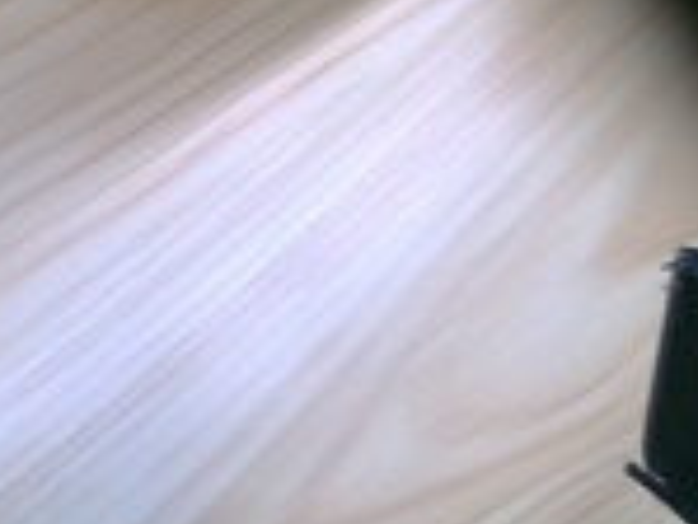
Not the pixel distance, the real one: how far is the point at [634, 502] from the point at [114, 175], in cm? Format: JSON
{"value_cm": 9.4}
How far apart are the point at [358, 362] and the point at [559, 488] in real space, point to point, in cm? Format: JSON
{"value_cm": 3.4}
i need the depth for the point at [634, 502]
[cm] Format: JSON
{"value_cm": 16.3}
